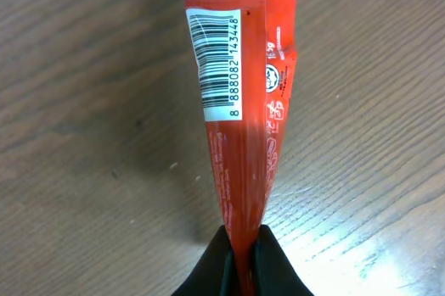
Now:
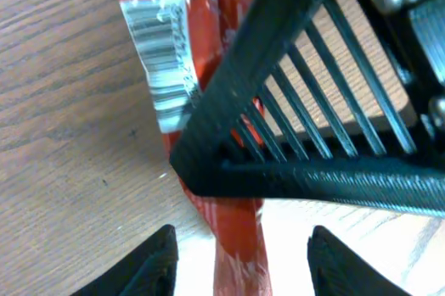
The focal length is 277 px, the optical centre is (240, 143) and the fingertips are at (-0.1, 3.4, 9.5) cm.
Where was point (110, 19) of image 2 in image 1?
[110, 3]
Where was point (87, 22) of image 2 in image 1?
[86, 7]
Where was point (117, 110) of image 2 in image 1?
[122, 100]
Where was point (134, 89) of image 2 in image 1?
[138, 76]
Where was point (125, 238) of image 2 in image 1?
[137, 233]
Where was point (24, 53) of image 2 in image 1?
[23, 45]
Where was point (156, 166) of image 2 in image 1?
[166, 156]
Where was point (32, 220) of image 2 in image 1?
[45, 217]
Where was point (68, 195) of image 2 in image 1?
[78, 190]
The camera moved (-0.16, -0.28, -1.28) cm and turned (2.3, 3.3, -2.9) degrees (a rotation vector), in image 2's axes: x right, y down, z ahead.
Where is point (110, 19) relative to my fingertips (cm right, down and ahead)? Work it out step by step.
In image 1: (110, 3)
Lens distortion: small, but the shift is too small to rely on once the turn is undone
Depth ~ 19.2 cm
Right of the camera = (x - centre x) * depth / focal length = (110 - 240) * 19.2 / 277 = -9.0 cm
Down from the camera = (y - centre y) * depth / focal length = (19 - 143) * 19.2 / 277 = -8.6 cm
Offset = (right, down, depth) - fingertips = (-9.0, -8.6, 19.2) - (-0.1, 3.4, 9.5) = (-8.9, -12.0, 9.7) cm
If I closed now, would that point be between the fingertips? no
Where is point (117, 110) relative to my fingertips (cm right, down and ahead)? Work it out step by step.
In image 1: (122, 100)
Lens distortion: small
Corrected for the turn = (122, 100) rotated by (-2.3, -3.3, 2.9) degrees = (106, 104)
Parallax in x = 106 - 117 = -11 px
Pixels from centre = 106 - 240 = -134 px
Depth = (focal length * move right - pixels from centre * move ahead) / parallax = (277 * (-0.16) - (-134) * (-1.28)) / (-11) = (-44.32 - 171.52) / (-11) = -215.84 / (-11) = 19.6 cm
Right of the camera = (x - centre x) * depth / focal length = (117 - 240) * 19.6 / 277 = -8.7 cm
Down from the camera = (y - centre y) * depth / focal length = (110 - 143) * 19.6 / 277 = -2.3 cm
Offset = (right, down, depth) - fingertips = (-8.7, -2.3, 19.6) - (-0.1, 3.4, 9.5) = (-8.6, -5.7, 10.1) cm
If I closed now, would that point be between the fingertips? no
